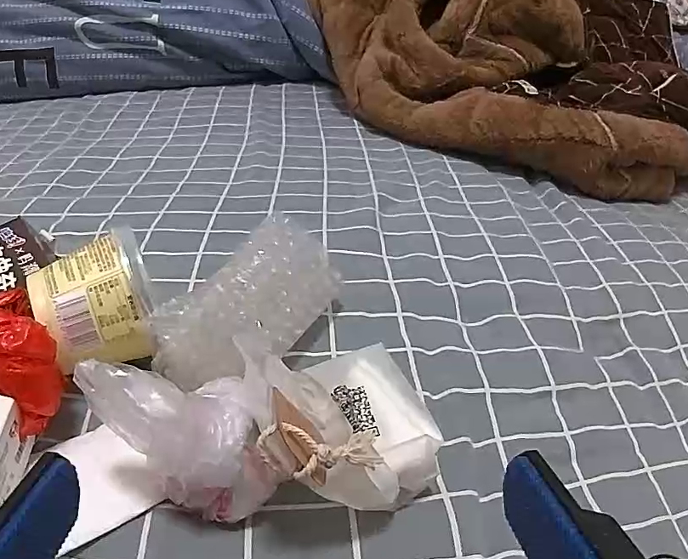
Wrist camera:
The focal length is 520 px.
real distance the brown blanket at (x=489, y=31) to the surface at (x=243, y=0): 0.393 m
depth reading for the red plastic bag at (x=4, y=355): 0.217 m
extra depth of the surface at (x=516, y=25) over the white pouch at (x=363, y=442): 0.459 m
